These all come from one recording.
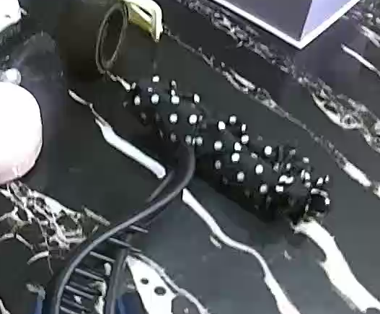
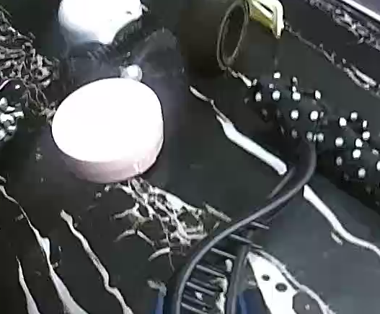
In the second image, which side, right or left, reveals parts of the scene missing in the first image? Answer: left
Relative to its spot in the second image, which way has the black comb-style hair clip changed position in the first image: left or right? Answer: left
